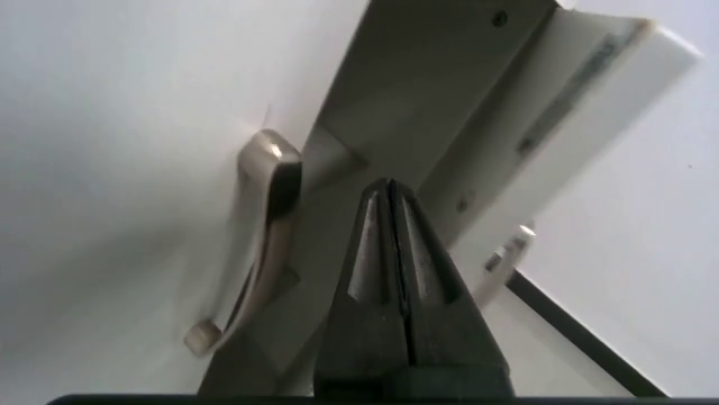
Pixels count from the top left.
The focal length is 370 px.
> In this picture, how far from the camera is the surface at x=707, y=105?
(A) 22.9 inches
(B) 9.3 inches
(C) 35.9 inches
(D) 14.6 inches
A
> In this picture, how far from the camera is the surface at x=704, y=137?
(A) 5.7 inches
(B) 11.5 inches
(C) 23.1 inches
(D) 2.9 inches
C
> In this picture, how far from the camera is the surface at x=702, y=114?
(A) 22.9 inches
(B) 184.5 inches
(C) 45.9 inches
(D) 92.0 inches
A
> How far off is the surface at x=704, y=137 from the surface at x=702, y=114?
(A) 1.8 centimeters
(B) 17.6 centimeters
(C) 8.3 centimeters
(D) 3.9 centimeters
D
